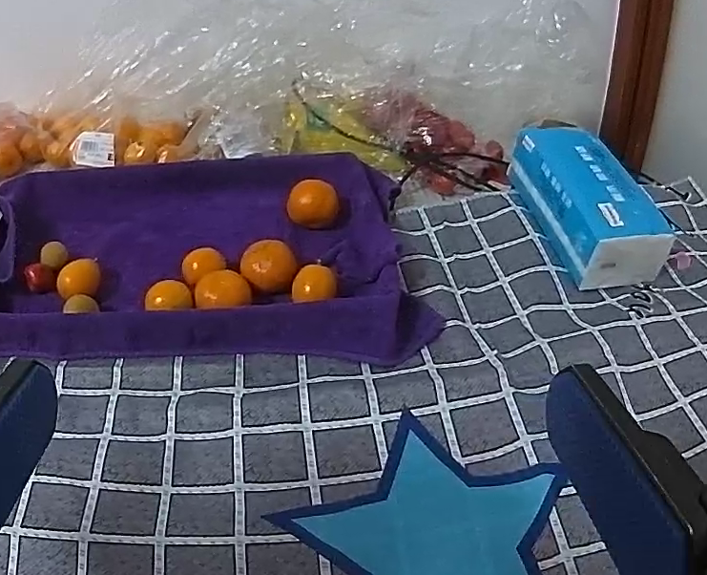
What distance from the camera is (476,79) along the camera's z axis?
1.885ft

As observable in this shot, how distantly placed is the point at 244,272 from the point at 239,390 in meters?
0.10

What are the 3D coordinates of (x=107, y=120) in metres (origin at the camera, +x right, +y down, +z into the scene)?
(-0.266, -0.175, 0.575)

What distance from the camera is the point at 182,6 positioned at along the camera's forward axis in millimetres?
523

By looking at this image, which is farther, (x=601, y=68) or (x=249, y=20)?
(x=601, y=68)

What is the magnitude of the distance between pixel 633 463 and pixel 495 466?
0.867 ft

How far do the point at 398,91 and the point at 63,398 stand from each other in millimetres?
401

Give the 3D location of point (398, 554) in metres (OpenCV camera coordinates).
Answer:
(0.026, 0.143, 0.291)

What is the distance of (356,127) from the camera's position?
0.56 metres

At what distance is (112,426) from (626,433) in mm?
332

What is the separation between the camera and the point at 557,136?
0.50m

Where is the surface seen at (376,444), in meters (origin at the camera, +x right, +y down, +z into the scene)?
(0.015, 0.096, 0.348)

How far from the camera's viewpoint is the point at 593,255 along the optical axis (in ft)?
1.39

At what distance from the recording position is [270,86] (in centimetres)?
55.9

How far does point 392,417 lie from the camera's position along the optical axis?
36.1cm

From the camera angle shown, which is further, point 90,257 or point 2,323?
point 90,257

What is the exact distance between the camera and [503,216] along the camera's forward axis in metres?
0.51

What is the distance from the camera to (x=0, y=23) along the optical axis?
543mm

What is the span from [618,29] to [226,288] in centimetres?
60.1

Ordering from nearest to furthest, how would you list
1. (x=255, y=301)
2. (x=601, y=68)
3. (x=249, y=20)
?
(x=255, y=301), (x=249, y=20), (x=601, y=68)

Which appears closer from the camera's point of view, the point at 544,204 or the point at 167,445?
the point at 167,445

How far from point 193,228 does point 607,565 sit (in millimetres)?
417

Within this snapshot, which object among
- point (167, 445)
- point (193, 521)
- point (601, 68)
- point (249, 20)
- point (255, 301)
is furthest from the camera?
point (601, 68)
